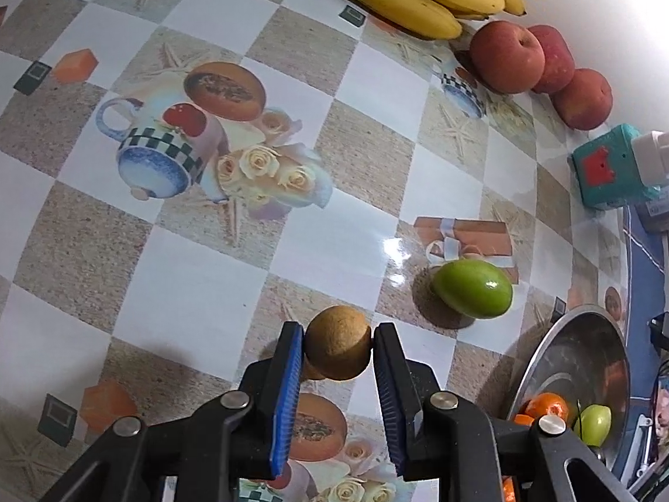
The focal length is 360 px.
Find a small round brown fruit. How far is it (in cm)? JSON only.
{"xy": [337, 343], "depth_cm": 11.6}
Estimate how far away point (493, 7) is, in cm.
24.8
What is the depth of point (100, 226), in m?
0.158
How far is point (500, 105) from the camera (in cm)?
30.2
